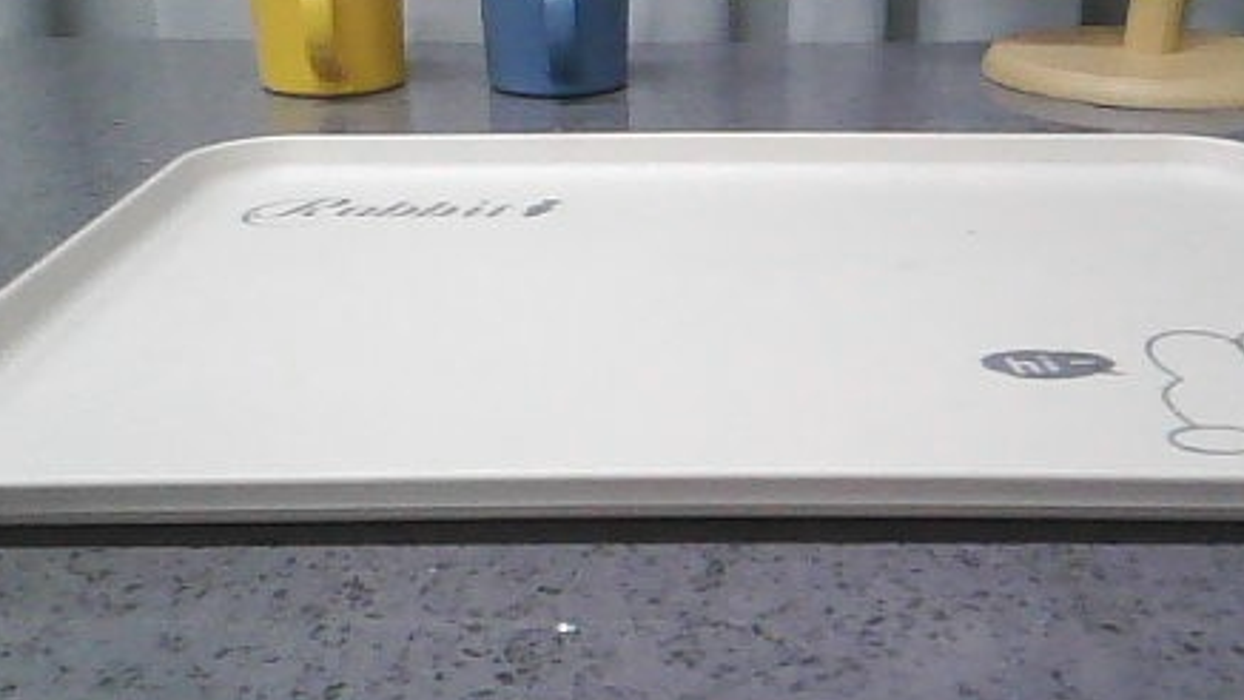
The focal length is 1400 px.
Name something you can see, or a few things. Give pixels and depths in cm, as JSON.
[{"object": "yellow mug", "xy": [325, 1], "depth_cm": 60.5}, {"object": "wooden mug tree stand", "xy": [1157, 64], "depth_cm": 66.3}]
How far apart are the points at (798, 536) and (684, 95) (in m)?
0.549
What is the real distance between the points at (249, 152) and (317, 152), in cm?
2.4
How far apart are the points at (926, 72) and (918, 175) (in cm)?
32.3
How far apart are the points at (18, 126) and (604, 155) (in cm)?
46.6
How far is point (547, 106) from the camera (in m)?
0.638
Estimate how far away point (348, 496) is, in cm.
26.4
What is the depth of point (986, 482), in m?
0.262
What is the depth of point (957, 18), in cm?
77.7
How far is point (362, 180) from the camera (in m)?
0.500
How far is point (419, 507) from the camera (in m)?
0.265
